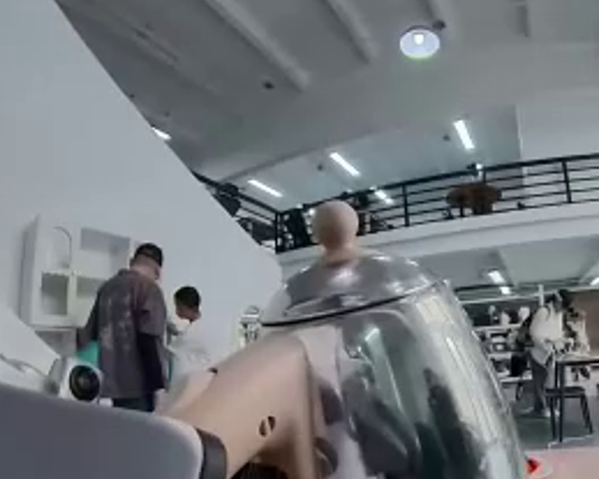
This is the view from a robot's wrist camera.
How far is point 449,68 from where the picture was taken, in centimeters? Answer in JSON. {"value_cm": 489.3}
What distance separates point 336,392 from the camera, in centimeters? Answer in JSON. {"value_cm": 12.8}
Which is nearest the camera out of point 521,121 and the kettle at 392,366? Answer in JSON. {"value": "kettle at 392,366"}
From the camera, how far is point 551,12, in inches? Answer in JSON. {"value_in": 146.0}
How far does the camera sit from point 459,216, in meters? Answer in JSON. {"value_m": 4.892}
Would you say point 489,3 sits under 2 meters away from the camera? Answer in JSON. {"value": false}
